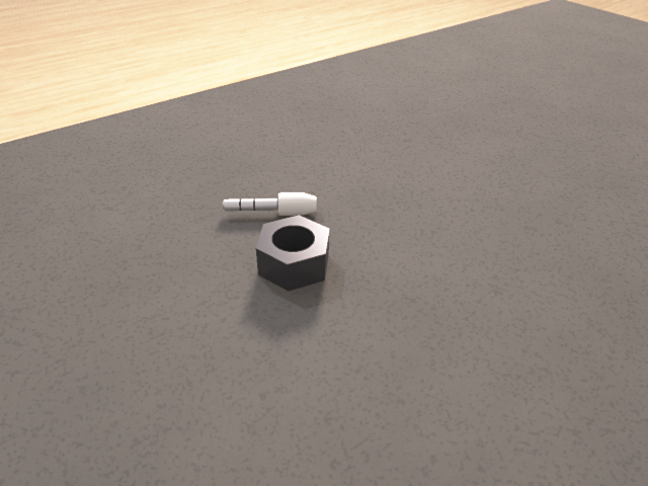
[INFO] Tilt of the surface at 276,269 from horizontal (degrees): 90°
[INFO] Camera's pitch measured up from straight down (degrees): 51°
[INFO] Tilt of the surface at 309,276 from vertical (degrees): 0°
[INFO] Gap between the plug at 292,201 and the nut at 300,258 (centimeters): 2 centimetres
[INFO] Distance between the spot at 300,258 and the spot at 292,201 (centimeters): 5 centimetres
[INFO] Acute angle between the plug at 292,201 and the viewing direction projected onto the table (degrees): 87°
